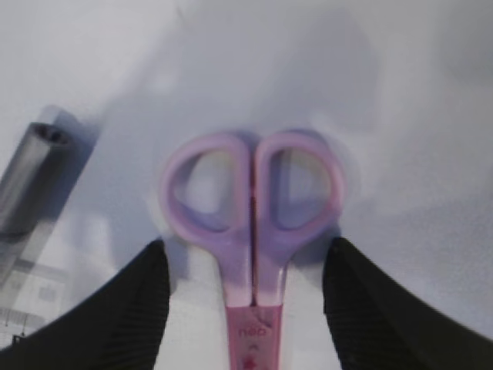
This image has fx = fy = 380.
fingertip centering move for the pink scissors at (x=253, y=223)	Right by 0cm and up by 1cm.
